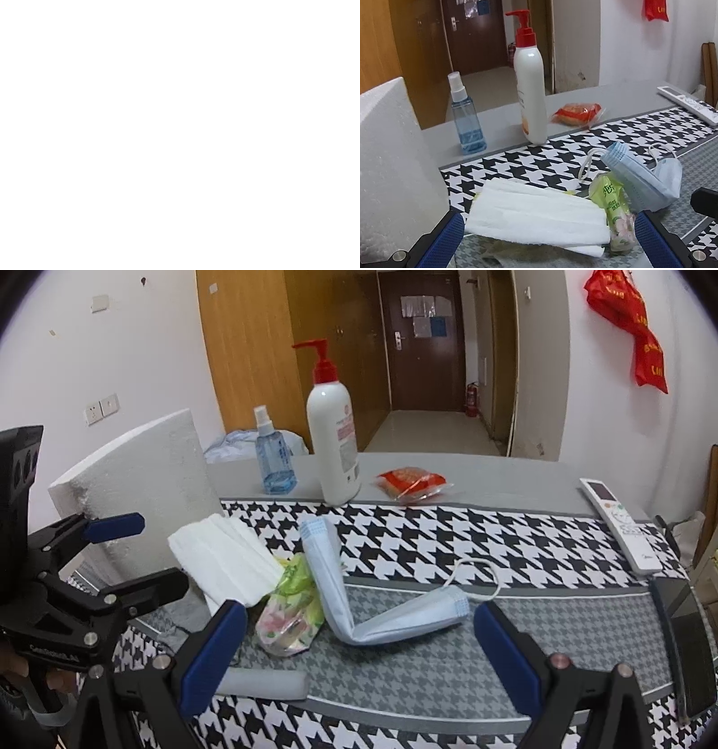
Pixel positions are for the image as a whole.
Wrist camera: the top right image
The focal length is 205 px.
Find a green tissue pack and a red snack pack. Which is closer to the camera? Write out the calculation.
Green tissue pack: pixel (614, 213), depth ≈ 17.5 cm
Red snack pack: pixel (578, 113), depth ≈ 34.7 cm
Depths: 17.5 < 34.7
Closer: green tissue pack
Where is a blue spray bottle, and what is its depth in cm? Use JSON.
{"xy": [466, 120], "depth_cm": 28.2}
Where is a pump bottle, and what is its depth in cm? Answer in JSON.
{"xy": [531, 87], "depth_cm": 26.0}
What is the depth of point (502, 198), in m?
0.171
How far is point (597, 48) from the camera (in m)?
1.249
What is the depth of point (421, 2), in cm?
131.8
